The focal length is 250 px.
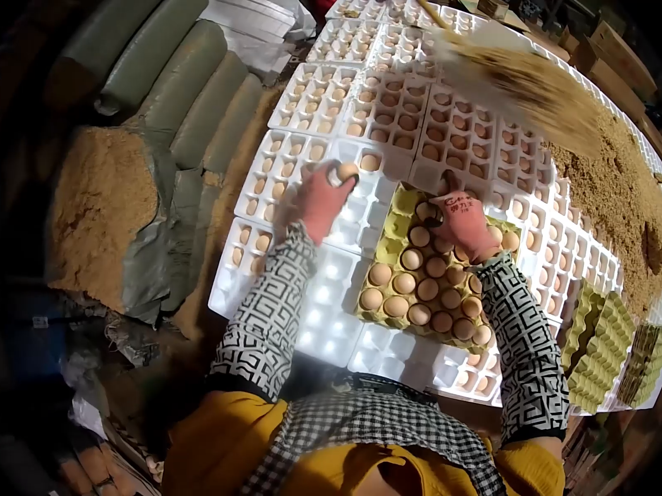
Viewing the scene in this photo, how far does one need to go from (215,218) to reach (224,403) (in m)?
1.272

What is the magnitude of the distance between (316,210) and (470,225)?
0.248m

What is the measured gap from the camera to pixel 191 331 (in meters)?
1.315

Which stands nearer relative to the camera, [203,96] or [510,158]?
[510,158]

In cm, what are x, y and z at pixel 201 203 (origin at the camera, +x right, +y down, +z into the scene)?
(-68.2, -24.3, 120.6)

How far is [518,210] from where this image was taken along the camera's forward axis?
471 millimetres

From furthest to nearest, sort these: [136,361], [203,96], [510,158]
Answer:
[136,361], [203,96], [510,158]

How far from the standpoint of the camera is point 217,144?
1198 millimetres

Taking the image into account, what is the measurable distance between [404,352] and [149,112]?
119.6 cm

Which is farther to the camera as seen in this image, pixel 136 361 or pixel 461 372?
pixel 136 361

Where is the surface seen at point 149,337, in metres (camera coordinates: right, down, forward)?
(-1.079, 0.530, 1.152)

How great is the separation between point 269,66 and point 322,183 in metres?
1.351

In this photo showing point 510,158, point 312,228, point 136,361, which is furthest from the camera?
point 136,361

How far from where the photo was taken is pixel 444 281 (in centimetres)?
45.3

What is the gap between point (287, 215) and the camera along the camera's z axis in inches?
21.74

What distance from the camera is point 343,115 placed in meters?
0.546

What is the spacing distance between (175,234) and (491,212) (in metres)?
1.130

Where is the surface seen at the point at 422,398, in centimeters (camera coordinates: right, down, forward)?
(19.0, 30.6, 42.9)

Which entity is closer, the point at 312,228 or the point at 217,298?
the point at 312,228

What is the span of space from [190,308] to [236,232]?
3.458 ft

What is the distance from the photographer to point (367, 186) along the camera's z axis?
1.757 feet

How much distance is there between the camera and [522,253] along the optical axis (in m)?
0.452

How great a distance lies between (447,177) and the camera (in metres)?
0.400
